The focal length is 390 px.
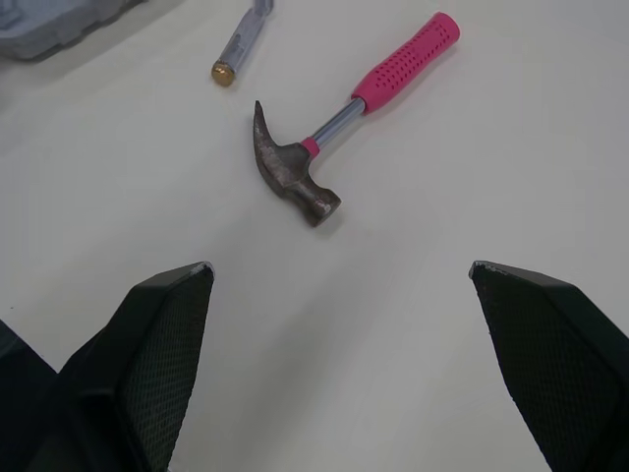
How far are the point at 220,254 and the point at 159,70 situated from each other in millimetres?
114

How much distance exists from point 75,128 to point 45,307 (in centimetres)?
9.1

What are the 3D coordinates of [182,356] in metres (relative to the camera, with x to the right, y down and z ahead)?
(-0.027, 0.024, 0.078)

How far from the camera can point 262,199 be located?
0.674 ft

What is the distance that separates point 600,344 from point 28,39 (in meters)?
0.255

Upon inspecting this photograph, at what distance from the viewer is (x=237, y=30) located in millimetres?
227

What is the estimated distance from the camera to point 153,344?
6.5 cm

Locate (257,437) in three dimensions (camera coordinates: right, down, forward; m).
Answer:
(-0.025, 0.086, 0.167)

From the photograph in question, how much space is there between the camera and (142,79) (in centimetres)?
21.1

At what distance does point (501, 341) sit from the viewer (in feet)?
0.290

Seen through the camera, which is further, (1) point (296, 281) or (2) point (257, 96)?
(2) point (257, 96)

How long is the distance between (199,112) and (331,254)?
109 millimetres

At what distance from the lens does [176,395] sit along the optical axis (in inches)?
2.96

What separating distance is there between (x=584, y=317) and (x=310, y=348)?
136 millimetres

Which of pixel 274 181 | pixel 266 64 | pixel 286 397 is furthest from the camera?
pixel 266 64

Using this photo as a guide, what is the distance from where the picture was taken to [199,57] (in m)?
0.224

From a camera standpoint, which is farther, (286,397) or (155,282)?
(286,397)

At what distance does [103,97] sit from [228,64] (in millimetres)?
70

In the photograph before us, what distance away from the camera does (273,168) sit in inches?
7.89

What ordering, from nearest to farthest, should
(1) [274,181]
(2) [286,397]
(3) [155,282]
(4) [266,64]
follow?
(3) [155,282], (2) [286,397], (1) [274,181], (4) [266,64]

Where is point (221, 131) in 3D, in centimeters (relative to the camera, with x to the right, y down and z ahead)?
(-5.2, -6.1, 21.3)

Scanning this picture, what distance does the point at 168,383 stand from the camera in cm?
7.1

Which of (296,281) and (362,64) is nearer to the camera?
(296,281)
